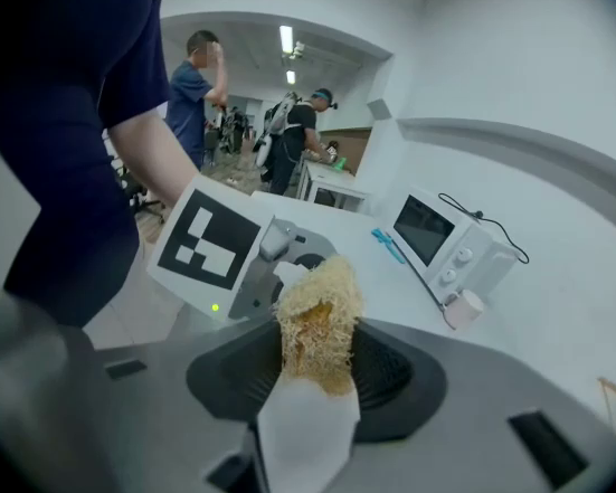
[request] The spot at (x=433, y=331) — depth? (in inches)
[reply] 13.8 in
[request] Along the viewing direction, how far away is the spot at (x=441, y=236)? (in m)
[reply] 0.447 m
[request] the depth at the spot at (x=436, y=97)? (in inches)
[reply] 28.5 in
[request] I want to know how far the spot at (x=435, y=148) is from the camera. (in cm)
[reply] 94.4 cm
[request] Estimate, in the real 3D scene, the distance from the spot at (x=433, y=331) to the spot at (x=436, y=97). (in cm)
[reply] 141.2 cm
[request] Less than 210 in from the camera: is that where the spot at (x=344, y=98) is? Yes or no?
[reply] Yes
